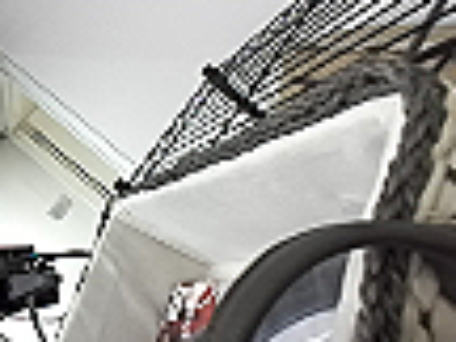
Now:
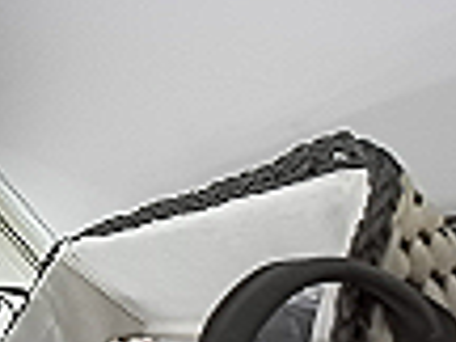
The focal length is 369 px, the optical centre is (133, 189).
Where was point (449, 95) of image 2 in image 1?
out of view
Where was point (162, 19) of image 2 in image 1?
out of view
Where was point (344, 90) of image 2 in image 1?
out of view
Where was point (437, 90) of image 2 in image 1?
out of view
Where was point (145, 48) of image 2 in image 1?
out of view
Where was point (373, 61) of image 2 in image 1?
out of view
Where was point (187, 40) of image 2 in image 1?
out of view
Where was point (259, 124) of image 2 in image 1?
out of view
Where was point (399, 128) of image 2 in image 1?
out of view
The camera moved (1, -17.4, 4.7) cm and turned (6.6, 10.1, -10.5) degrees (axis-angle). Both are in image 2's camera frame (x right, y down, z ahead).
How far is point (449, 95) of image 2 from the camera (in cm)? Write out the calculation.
Match in image 1: out of view, so can't triangulate
Depth ≈ 32.0 cm
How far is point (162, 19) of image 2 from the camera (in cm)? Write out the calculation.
Match in image 1: out of view, so can't triangulate
Depth ≈ 47.4 cm
